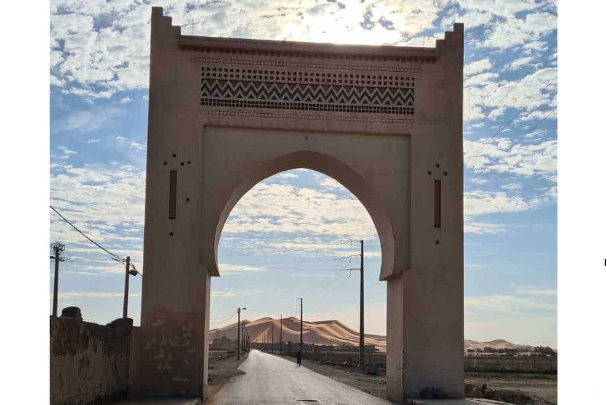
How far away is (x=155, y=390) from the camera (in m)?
13.4

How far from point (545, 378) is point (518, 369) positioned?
7.76m

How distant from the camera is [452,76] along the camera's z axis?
1466 centimetres

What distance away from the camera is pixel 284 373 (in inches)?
1125

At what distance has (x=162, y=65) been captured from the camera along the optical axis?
46.8 ft

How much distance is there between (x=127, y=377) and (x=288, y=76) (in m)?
6.13

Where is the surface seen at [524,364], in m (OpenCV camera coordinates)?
(14.54, 10.65, 50.88)

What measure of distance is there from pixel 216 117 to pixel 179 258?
8.84 feet

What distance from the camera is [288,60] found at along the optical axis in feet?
47.3

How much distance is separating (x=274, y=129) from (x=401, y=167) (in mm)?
2477

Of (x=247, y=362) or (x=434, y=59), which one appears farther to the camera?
(x=247, y=362)

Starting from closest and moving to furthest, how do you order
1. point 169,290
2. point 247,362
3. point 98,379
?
point 98,379 < point 169,290 < point 247,362

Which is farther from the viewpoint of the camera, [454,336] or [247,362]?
[247,362]

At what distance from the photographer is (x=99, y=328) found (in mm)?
11617

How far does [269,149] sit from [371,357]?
49438 millimetres

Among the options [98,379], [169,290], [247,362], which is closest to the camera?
[98,379]

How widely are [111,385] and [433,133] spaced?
7279mm

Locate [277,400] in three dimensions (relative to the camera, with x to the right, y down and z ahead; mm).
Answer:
(-507, 3807, 14859)

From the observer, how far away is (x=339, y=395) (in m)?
16.7

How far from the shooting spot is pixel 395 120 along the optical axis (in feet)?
47.6

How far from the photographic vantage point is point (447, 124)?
48.0 feet

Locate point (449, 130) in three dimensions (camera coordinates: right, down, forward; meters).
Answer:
(2.76, -1.37, 14.62)

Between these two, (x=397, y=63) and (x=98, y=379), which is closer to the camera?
(x=98, y=379)
